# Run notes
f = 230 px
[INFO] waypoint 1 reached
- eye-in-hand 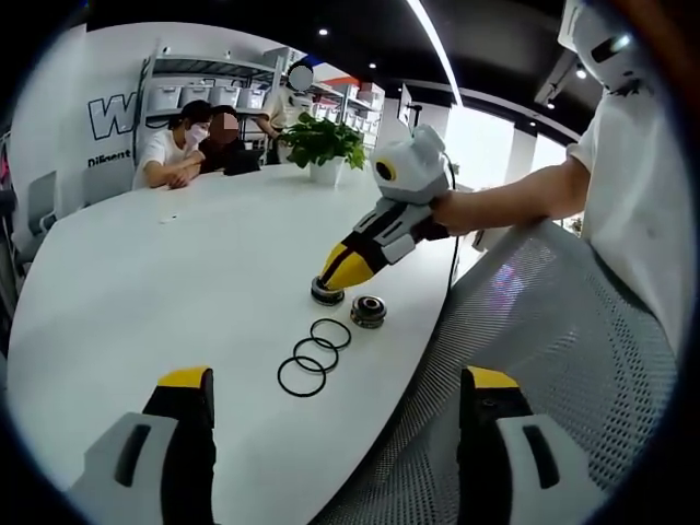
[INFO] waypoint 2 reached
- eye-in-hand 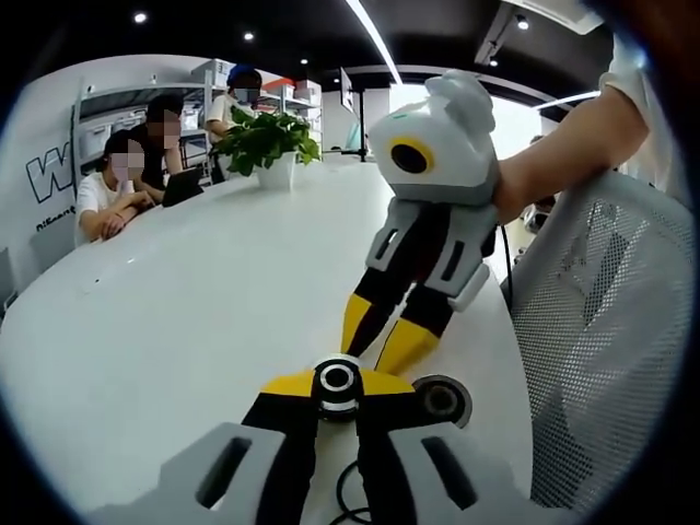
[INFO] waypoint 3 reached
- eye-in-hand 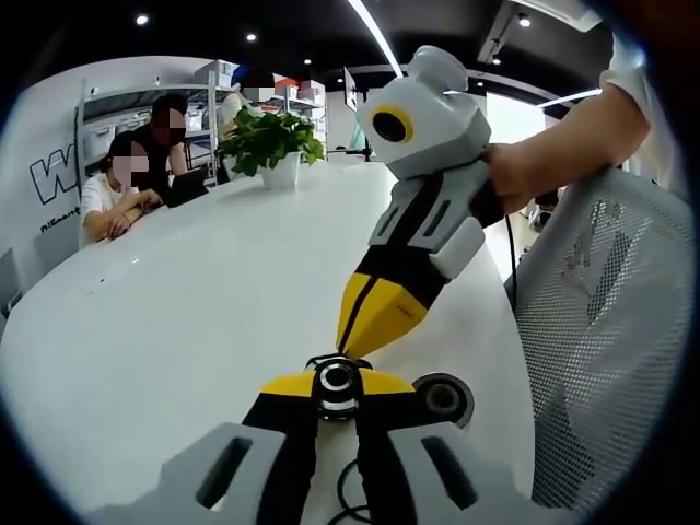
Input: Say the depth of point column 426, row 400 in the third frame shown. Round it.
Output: 0.1 m
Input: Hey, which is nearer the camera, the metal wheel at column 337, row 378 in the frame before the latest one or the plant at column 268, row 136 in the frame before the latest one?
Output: the metal wheel
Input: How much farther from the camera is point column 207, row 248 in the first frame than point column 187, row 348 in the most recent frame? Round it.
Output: 0.2 m
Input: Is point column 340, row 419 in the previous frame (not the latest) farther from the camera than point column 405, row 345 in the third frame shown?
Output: nope
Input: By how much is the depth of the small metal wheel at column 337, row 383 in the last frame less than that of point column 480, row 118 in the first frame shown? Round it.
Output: 3.8 m
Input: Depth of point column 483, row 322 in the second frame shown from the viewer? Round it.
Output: 0.2 m
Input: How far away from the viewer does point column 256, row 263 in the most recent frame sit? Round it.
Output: 0.3 m
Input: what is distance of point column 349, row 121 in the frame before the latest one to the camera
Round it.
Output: 4.7 m
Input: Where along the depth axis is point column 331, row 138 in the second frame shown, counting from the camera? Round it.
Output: 5.0 m
